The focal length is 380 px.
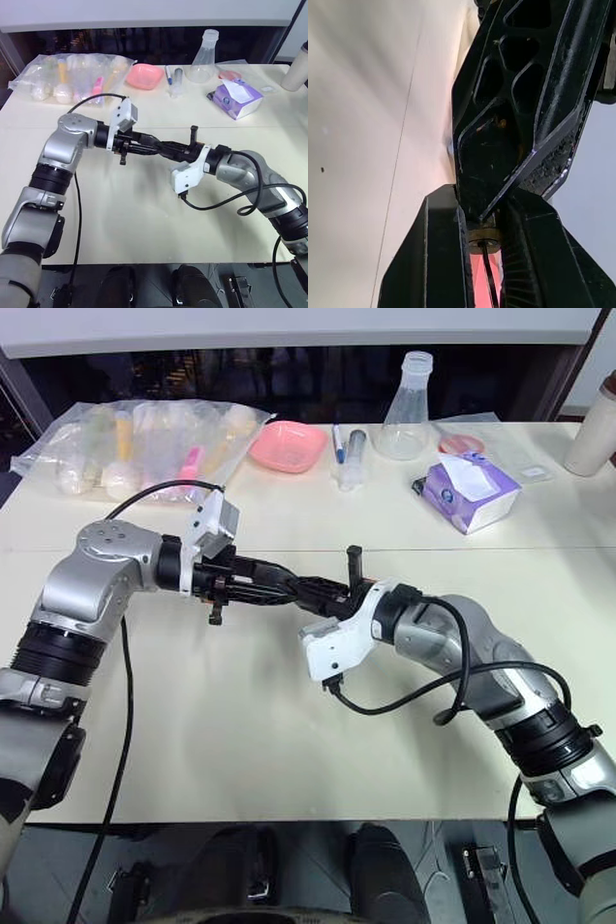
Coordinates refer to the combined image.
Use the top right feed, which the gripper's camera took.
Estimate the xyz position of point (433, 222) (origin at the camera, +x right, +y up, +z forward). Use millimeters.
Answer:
(-6, -13, 75)

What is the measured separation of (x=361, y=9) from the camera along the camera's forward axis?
0.23m

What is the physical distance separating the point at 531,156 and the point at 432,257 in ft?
0.11

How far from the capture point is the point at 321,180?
0.611 ft

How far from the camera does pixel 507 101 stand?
88 millimetres

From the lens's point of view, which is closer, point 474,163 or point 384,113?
point 474,163

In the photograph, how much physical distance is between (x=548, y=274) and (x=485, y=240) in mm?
22

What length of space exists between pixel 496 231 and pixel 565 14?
0.05m

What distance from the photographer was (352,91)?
0.724 ft

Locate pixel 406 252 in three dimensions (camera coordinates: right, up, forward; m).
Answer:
(-0.010, -0.018, 0.070)

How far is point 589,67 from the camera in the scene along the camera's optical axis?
9.7 centimetres

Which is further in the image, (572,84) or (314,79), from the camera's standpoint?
(314,79)

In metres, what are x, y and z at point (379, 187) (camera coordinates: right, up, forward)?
(-0.056, -0.022, 0.252)

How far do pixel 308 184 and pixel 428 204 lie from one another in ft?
0.38

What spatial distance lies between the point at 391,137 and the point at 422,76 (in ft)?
0.28

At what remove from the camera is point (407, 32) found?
0.998 ft

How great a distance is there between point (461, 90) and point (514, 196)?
0.03 meters

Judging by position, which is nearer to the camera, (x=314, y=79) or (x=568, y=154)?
(x=568, y=154)

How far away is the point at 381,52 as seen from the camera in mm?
259

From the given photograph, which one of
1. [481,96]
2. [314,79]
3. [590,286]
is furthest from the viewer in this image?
[314,79]

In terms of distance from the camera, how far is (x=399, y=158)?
0.941ft

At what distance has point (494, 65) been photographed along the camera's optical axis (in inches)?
3.70

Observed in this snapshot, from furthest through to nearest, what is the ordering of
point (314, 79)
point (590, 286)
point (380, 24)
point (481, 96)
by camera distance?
point (380, 24), point (314, 79), point (481, 96), point (590, 286)
